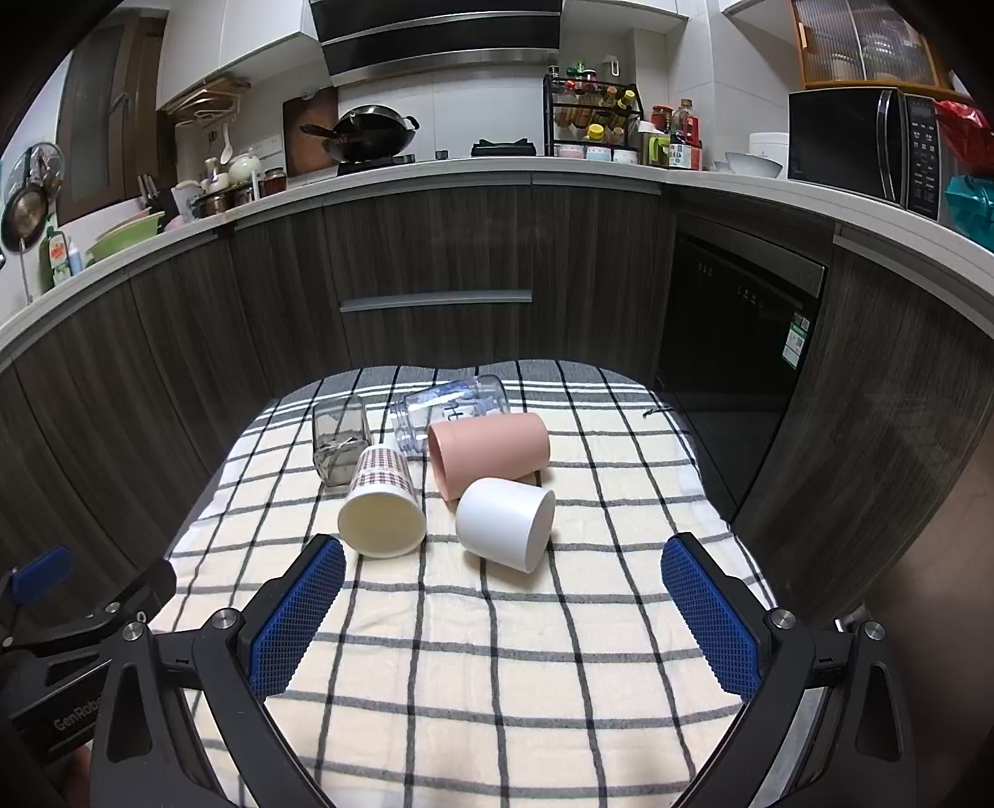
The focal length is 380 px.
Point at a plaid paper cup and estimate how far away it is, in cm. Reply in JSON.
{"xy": [383, 507], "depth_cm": 28.4}
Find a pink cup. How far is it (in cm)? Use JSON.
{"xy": [489, 454], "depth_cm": 33.8}
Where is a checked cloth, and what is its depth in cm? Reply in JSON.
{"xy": [497, 653], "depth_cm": 23.8}
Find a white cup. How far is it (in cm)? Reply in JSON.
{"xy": [507, 524], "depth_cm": 26.7}
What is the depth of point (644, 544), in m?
0.311
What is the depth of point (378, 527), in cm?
29.1
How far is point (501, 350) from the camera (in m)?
1.163
